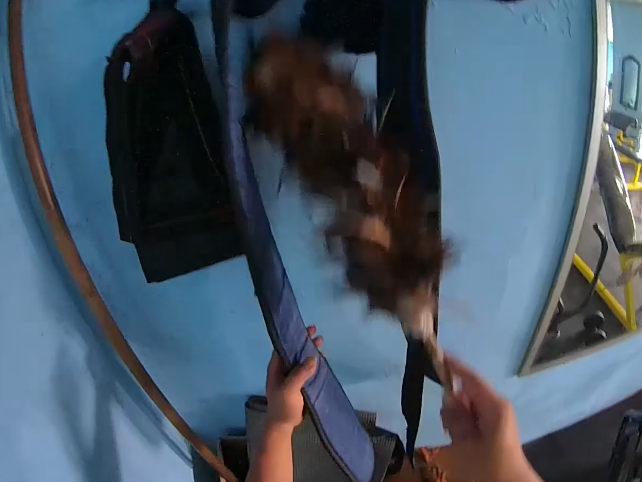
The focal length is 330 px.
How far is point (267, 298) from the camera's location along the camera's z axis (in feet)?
1.140

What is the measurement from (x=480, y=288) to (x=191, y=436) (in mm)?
698

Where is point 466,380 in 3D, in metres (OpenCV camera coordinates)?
(0.125, 0.120, 0.251)

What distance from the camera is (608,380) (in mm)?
952

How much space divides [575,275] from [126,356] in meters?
2.254

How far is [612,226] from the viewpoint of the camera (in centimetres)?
144.1

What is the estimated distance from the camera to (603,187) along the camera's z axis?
147.2 centimetres

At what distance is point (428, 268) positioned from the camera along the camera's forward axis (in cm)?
27.6

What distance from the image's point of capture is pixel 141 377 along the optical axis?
1.708 ft

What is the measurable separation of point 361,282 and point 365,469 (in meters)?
0.405

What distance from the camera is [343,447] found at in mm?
444

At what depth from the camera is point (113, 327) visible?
1.597 ft

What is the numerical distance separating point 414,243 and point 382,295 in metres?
0.052

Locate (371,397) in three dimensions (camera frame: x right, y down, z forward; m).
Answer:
(0.115, 0.368, 0.720)

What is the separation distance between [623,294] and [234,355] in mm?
2151

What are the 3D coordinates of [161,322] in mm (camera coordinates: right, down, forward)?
(-320, 153, 595)

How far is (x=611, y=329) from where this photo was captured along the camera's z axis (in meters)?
1.404
